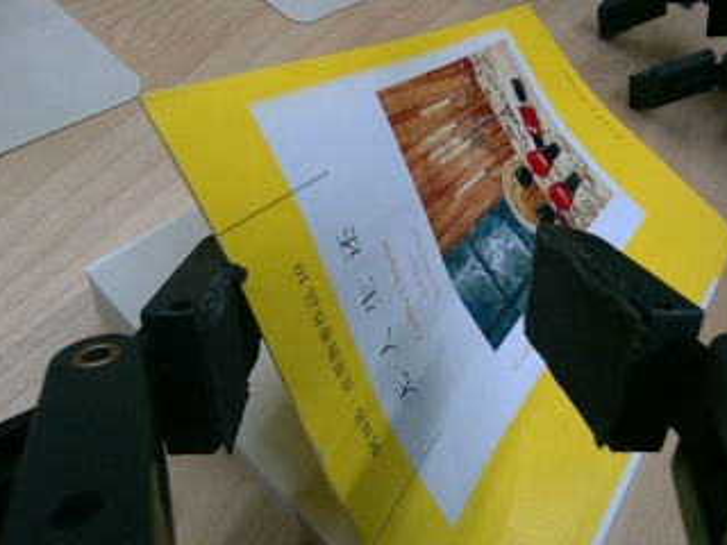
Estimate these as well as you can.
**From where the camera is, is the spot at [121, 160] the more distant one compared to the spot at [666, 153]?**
No

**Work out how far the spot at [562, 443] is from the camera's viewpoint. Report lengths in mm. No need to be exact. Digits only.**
154

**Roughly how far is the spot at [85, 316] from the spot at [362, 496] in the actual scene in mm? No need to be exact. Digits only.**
93

